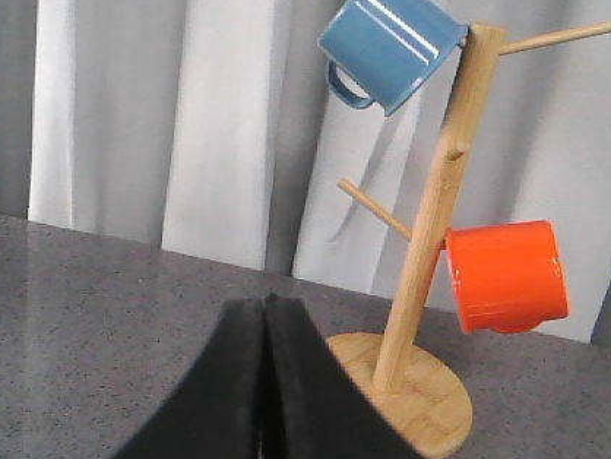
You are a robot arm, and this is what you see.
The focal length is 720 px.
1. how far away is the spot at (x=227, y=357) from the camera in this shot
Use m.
0.092
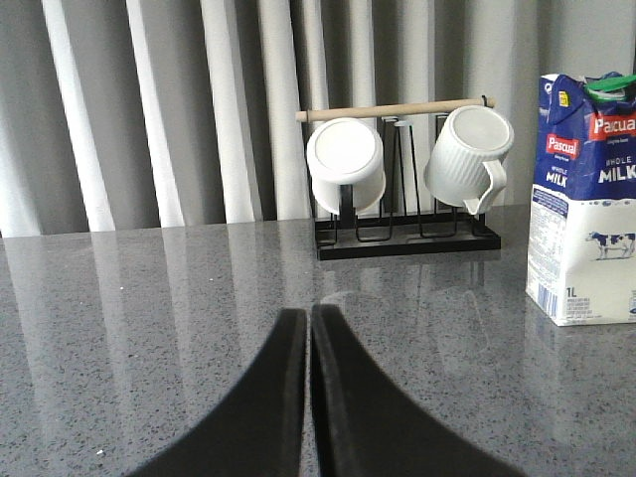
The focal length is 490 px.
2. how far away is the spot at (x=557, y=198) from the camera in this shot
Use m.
0.410
